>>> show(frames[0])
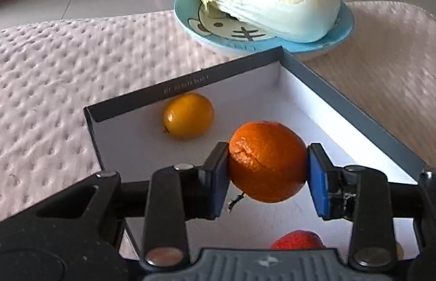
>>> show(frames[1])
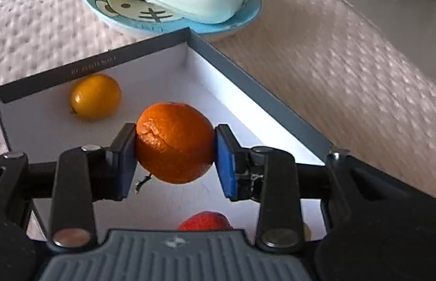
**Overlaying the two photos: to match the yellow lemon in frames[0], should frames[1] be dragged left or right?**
right

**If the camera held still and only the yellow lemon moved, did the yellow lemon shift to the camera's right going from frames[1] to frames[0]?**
yes

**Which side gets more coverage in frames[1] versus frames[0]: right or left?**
right

